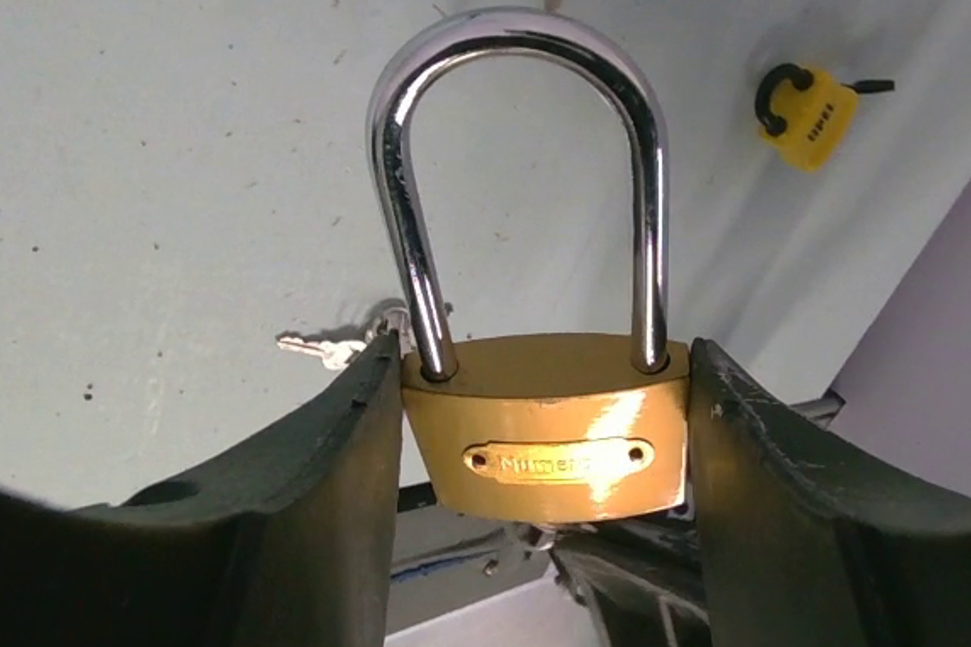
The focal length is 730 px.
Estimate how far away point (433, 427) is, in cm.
14.0
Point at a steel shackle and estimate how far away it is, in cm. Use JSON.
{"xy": [503, 31], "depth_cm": 9.9}
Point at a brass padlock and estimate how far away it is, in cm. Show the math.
Position in the image: (547, 421)
Edges: (403, 279), (665, 252)
Span in pixels = sqrt((665 - 403)^2 + (279 - 252)^2) = 263 px
True span: about 4.5 cm
Distance from the camera = focal length * true span / span in pixels = 730 * 4.5 / 263 = 12.5 cm
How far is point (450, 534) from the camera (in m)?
0.441
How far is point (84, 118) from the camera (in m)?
0.200
